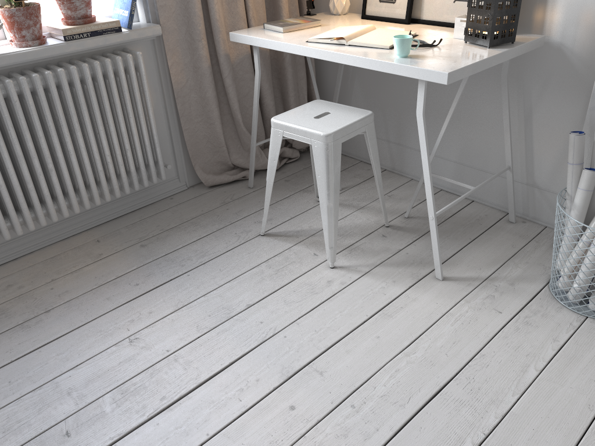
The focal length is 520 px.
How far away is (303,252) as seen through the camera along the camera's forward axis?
6.99ft

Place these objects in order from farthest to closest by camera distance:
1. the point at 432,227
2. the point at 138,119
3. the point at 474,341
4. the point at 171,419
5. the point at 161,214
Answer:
the point at 161,214, the point at 138,119, the point at 432,227, the point at 474,341, the point at 171,419

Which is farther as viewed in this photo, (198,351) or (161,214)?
(161,214)

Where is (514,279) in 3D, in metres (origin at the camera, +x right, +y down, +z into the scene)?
(0.81, 0.22, 1.92)

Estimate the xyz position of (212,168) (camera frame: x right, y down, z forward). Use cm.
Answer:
(-44, -27, 269)

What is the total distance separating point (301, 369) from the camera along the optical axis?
5.23ft

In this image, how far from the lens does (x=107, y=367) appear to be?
5.35ft

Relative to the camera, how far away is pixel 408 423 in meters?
1.42

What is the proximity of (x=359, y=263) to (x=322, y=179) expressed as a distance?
1.26 ft

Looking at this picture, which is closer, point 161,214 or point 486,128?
point 486,128

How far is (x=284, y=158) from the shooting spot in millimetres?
2910

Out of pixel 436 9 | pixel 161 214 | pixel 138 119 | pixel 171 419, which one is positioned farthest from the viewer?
pixel 161 214

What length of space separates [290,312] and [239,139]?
117cm

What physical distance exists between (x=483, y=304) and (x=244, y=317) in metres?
0.83

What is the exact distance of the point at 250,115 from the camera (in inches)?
104

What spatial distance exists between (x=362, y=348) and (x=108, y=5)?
180cm

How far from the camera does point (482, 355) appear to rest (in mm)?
1603

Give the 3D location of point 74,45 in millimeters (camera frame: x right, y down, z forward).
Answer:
(-868, -686, 2006)

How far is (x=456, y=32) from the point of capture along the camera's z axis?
1915 mm

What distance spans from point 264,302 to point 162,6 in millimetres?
1339

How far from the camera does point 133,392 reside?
5.04ft

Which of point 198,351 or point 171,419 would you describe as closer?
point 171,419

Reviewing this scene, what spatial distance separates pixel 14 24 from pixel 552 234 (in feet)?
7.42
